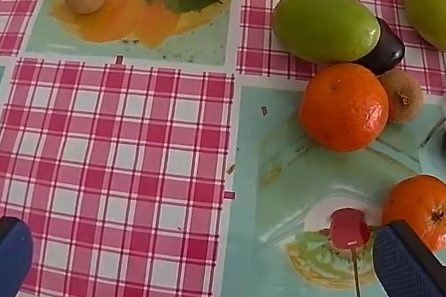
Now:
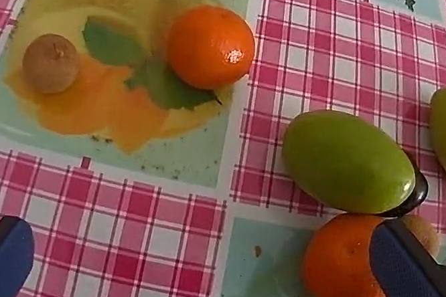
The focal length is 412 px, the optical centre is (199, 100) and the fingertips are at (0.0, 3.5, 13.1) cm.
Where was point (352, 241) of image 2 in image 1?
[333, 79]
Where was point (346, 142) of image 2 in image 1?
[323, 10]
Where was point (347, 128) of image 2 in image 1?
out of view
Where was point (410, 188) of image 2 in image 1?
[375, 34]
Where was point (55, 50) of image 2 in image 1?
out of view
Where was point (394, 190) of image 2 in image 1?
[364, 37]
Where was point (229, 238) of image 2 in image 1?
[239, 102]
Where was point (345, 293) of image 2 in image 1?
[336, 126]
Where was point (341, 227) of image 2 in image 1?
[325, 72]
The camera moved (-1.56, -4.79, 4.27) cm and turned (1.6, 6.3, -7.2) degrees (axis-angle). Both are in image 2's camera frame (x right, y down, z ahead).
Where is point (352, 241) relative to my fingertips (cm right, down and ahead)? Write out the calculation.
In image 1: (333, 79)
Lens distortion: too large to triangulate
Depth ≈ 13.3 cm
Right of the camera ≈ 5.4 cm
Down from the camera ≈ 5.0 cm
From the fingertips = (right, down, depth) - fingertips = (5.4, 5.0, 13.3) - (0.0, 3.5, 13.1) = (5.4, 1.5, 0.2) cm
Between the fingers? no
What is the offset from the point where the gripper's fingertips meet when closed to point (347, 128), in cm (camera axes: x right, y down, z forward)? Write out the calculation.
In image 1: out of view, so can't triangulate
Depth ≈ 14.4 cm
Right of the camera ≈ 5.4 cm
Down from the camera ≈ 1.0 cm
From the fingertips = (right, down, depth) - fingertips = (5.4, 1.0, 14.4) - (0.0, 3.5, 13.1) = (5.4, -2.5, 1.3) cm
Between the fingers? no
